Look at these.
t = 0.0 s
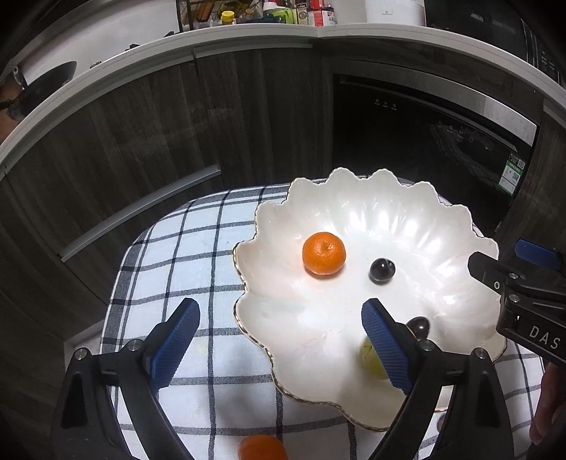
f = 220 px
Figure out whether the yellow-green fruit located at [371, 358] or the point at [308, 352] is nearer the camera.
The yellow-green fruit located at [371, 358]
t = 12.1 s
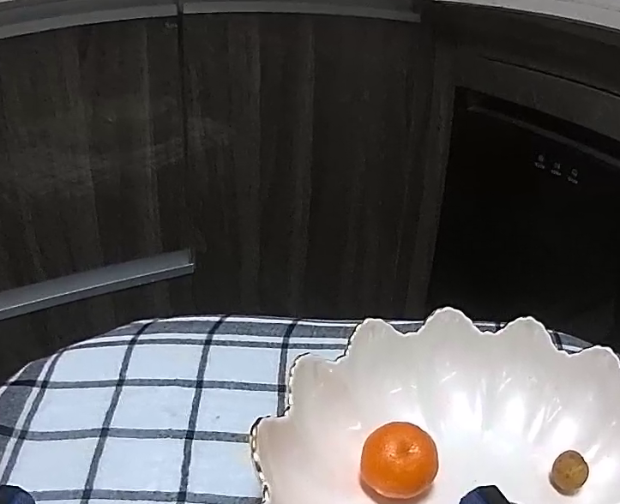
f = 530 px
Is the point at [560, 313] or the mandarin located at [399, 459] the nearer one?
The mandarin located at [399, 459]
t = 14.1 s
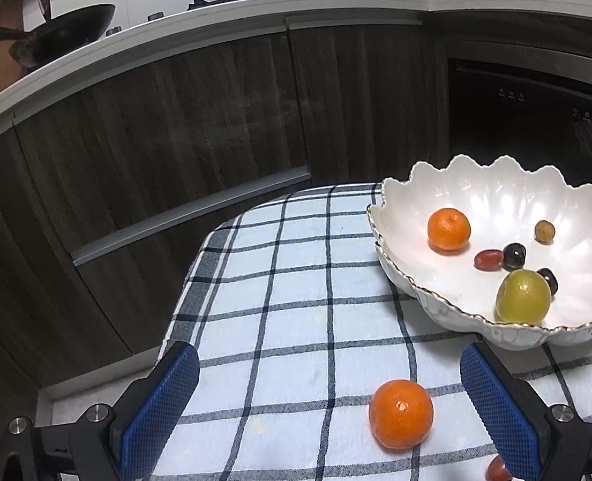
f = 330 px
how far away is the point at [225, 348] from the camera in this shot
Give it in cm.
27.1 cm
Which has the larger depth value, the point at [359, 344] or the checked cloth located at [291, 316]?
The checked cloth located at [291, 316]
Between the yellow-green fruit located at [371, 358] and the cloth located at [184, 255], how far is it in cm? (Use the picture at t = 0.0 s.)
25.6 cm
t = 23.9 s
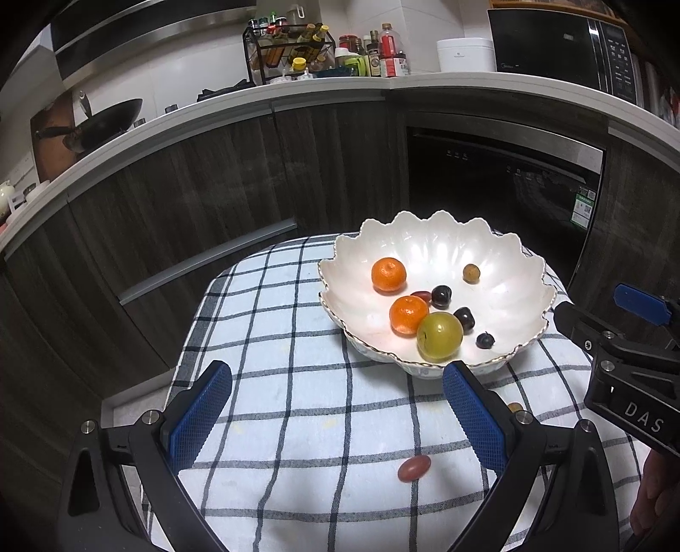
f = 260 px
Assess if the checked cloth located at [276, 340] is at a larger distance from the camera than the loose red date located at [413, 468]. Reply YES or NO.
YES
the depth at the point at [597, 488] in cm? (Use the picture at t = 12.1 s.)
29.1 cm
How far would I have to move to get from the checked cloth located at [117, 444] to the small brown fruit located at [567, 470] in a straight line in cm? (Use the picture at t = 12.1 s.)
29.9 cm
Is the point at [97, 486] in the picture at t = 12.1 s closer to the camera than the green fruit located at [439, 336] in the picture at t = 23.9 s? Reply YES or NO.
NO
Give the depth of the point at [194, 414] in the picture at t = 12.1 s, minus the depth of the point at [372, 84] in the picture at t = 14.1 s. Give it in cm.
-34.9 cm
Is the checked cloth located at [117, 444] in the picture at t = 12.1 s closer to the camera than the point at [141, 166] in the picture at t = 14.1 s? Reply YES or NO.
YES
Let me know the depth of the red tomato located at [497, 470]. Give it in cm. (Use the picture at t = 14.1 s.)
13.0 cm
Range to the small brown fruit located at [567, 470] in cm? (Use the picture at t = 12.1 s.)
28.9 cm
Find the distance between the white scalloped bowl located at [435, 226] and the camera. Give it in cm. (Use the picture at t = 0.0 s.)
23.0 cm
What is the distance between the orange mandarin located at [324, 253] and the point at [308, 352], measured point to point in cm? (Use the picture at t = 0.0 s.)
9.8 cm
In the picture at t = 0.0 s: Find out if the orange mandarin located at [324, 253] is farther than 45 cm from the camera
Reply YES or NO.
NO
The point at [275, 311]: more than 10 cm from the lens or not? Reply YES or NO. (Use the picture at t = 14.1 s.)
YES
